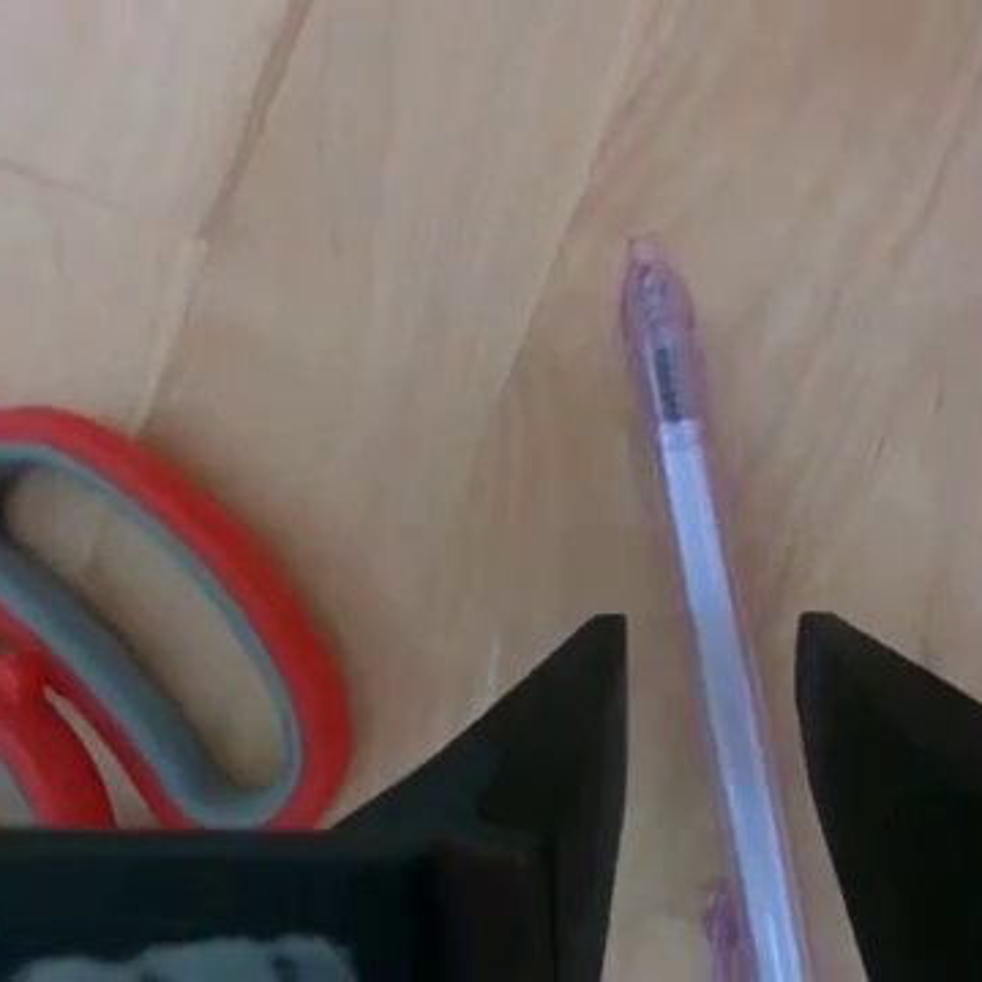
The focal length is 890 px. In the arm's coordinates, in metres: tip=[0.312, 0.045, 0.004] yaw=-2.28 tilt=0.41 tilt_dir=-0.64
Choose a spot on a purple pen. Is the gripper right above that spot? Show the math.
Purple pen: at (686, 467)
Going straight down, the gripper lands at: (704, 635)
Gap right in the picture ≈ -0.002 m
Gap up in the picture ≈ 0.024 m
Picture right, in the arm's axes = (cos(yaw), sin(yaw)) = (cos(-2.28), sin(-2.28)) = (-0.651, -0.759)
Picture up, in the arm's axes = (-sin(yaw), cos(yaw)) = (0.759, -0.651)
Move = gap right × picture right + gap up × picture up = -0.002 × (-0.651, -0.759) + 0.024 × (0.759, -0.651) = (0.020, -0.014) m
Target = tip + move = (0.312, 0.045) + (0.020, -0.014) = (0.332, 0.031) m
Distance to move = √(0.020² + (-0.014)²) = 0.024 m
Lined up (within 0.02 m)? 0.024 ≥ 0.02, so no
